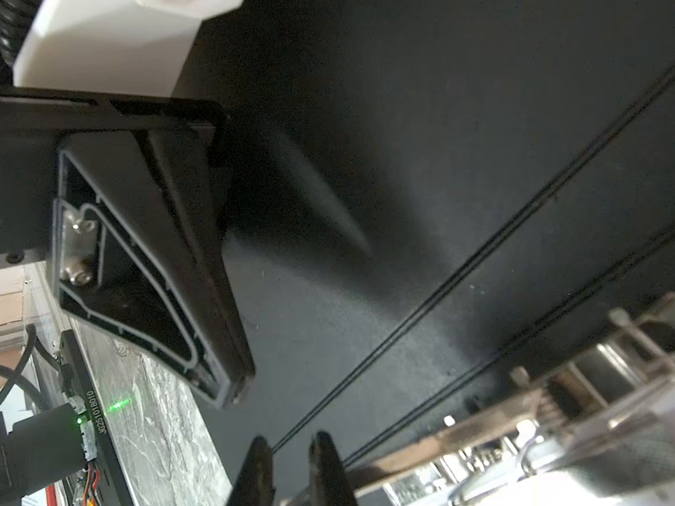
1. What is the depth value of point <493, 501>? Spell it out.
Eleven centimetres.
2. Distance, point <128, 365> to point <415, 26>? Spell it out.
Thirty centimetres.
3. What's the depth to point <469, 253>? Spell it out.
Eleven centimetres.
4. Camera distance of point <415, 26>? Spell it out.
Eleven centimetres.
5. For this image, determine the depth of point <405, 276>. Spell it out.
Twelve centimetres.
